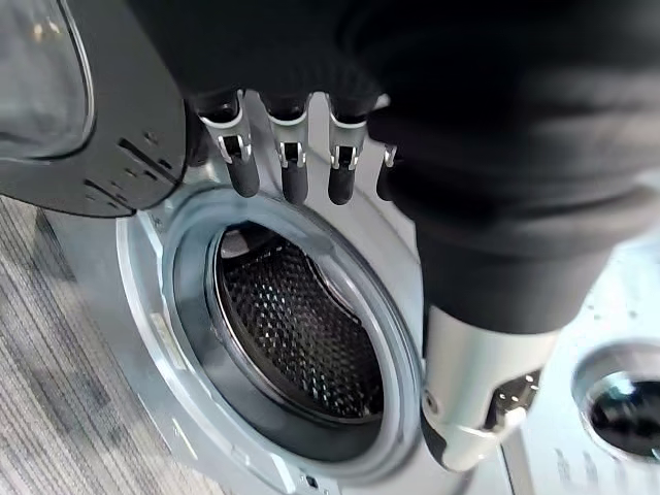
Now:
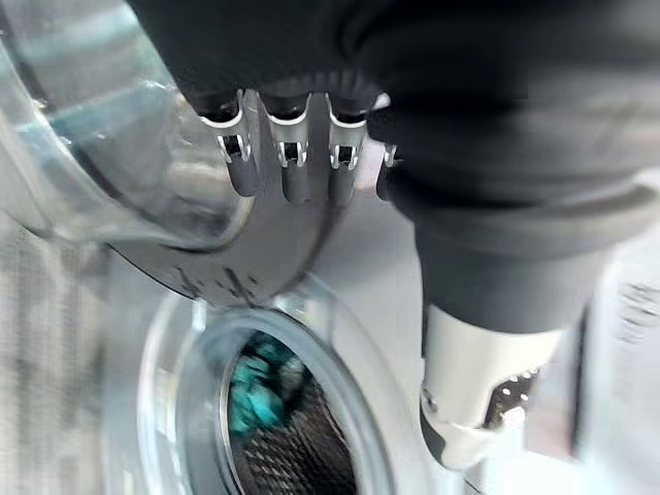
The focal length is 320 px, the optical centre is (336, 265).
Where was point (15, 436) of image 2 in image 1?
[53, 427]
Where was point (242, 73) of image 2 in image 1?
on the gripper
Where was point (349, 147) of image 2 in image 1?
on the gripper
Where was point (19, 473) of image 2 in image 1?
[73, 456]
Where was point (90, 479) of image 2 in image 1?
[145, 438]
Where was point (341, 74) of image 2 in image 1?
on the gripper
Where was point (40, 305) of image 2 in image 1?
[9, 304]
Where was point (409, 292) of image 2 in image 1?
hidden
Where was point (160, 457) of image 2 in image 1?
[190, 389]
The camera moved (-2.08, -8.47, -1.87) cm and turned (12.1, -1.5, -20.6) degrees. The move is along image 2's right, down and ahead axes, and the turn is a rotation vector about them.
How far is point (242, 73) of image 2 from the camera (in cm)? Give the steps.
In image 1: it moves with the camera, so can't triangulate
Depth by eye: about 6.9 cm
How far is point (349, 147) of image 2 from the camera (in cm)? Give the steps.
In image 1: it moves with the camera, so can't triangulate
Depth by eye: about 13.9 cm
